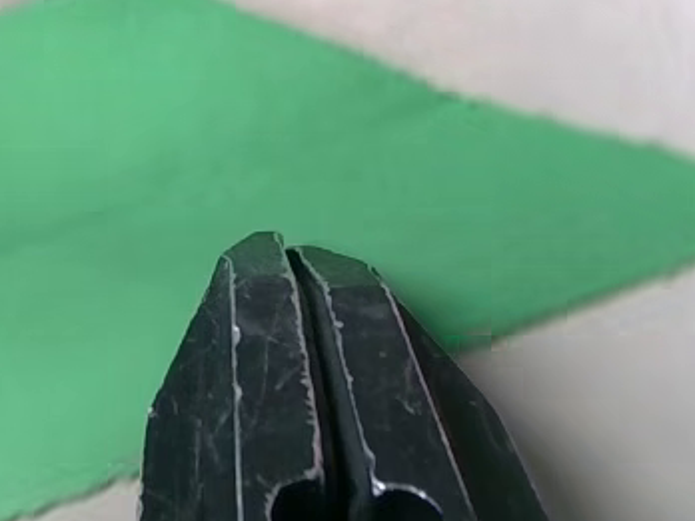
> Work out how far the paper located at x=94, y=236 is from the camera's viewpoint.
about 10.9 cm
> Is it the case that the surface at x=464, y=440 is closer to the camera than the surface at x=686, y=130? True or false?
true
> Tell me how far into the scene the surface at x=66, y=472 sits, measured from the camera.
about 9.3 cm
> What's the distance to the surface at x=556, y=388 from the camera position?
about 9.6 cm
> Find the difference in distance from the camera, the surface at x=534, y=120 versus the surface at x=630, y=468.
about 2.0 cm
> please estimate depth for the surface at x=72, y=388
about 9.8 cm
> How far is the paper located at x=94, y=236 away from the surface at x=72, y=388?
about 2.2 cm
